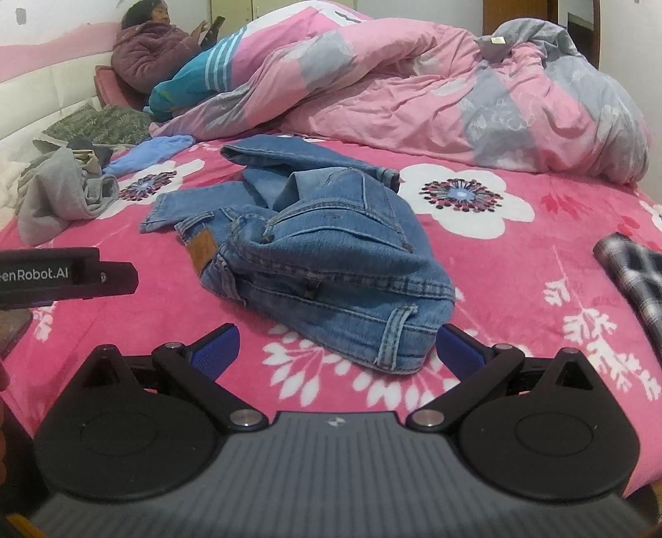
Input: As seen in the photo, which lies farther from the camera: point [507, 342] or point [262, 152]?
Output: Point [262, 152].
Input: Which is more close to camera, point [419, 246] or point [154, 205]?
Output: Point [419, 246].
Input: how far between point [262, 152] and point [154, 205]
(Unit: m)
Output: 0.200 metres.
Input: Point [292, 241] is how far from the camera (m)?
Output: 0.204 metres.
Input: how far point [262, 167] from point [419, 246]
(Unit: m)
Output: 0.322 metres.
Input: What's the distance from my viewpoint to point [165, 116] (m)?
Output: 0.844 metres.
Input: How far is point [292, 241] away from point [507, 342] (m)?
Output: 0.189 metres.
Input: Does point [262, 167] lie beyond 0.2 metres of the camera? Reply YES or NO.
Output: YES.
